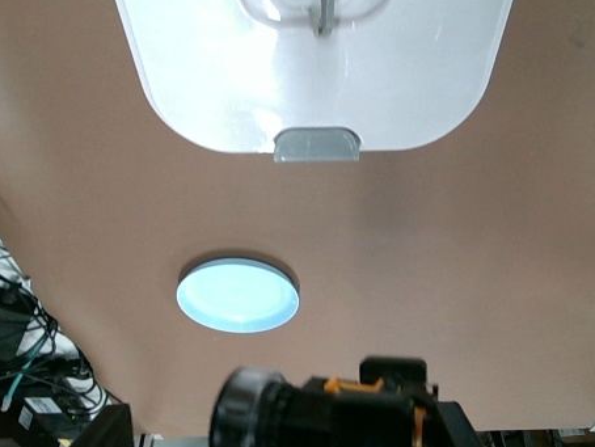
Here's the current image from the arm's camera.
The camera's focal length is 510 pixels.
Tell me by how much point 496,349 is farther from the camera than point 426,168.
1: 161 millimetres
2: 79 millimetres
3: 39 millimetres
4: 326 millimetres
4
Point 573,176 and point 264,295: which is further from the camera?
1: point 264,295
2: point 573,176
1
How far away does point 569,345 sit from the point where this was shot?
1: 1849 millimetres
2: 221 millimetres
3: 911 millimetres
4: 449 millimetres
3
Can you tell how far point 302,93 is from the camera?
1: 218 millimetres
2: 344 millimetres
2
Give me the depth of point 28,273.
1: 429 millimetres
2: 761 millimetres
2
